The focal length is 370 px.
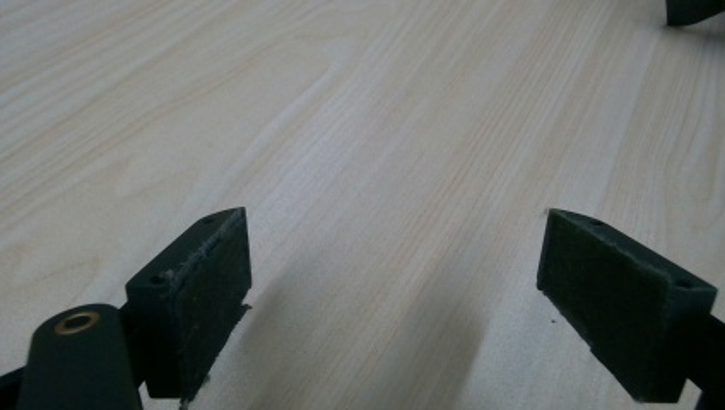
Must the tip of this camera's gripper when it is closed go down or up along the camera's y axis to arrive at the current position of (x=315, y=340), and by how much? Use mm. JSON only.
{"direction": "down", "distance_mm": 33}

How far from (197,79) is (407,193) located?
98mm

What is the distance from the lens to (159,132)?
5.44 inches

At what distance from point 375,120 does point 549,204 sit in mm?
75

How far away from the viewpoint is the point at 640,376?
0.220 feet

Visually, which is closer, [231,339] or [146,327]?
[146,327]

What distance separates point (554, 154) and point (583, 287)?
0.292 feet

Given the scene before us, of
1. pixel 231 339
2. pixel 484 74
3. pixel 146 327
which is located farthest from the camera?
pixel 484 74

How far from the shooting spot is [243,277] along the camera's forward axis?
9.0cm

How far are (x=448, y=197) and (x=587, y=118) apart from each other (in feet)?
0.269

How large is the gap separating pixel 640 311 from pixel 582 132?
117 millimetres

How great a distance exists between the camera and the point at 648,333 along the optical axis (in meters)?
0.065

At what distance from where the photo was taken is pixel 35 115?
0.446 feet

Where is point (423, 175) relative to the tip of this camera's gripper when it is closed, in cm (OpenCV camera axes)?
(1.4, -1.9, 2.8)

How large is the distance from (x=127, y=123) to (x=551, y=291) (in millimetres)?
152

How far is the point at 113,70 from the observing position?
15.0 centimetres

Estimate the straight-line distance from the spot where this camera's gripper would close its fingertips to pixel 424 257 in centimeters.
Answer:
2.0

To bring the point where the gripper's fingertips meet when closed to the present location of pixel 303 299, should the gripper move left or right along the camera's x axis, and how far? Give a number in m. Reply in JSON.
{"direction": "left", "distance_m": 0.028}

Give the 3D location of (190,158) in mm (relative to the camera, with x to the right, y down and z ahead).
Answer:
(-63, -17, 135)

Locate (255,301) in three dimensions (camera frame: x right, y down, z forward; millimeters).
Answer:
(-33, 30, 114)

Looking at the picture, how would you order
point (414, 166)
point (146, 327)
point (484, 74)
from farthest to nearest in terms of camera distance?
point (484, 74)
point (414, 166)
point (146, 327)

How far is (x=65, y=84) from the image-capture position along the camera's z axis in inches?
5.66

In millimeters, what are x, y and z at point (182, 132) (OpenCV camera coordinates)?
(-68, -27, 139)

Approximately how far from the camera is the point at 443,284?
0.123 meters

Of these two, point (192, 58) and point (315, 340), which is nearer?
point (315, 340)

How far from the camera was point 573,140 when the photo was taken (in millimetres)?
158

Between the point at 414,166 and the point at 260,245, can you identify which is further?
the point at 414,166
